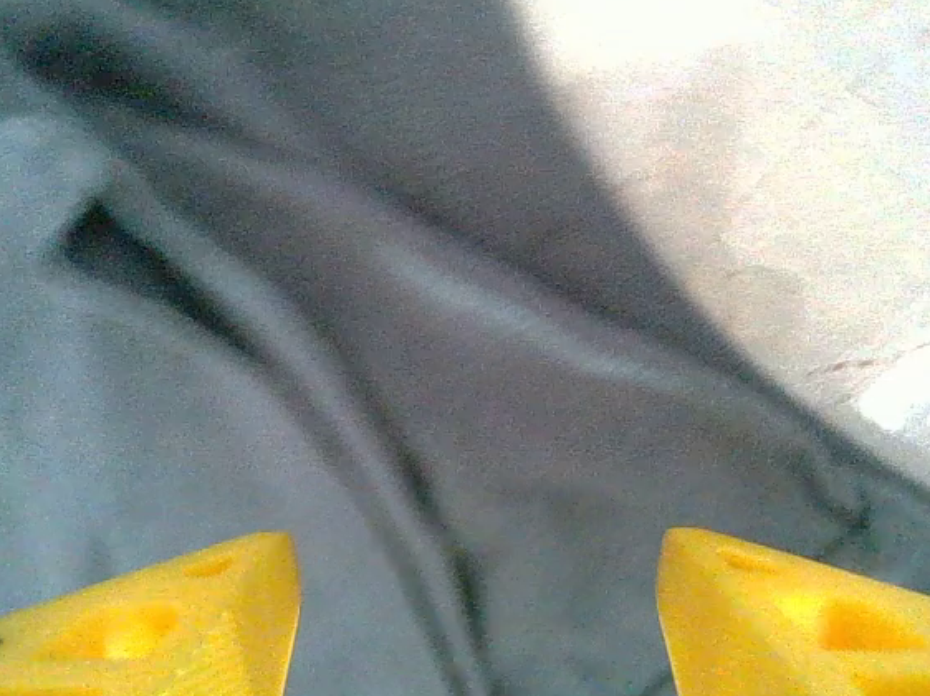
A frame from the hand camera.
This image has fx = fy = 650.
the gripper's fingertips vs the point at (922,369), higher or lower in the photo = lower
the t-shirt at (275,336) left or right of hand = left
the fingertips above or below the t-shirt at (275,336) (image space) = below
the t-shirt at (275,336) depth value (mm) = 132
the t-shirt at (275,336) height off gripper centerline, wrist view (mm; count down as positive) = -11
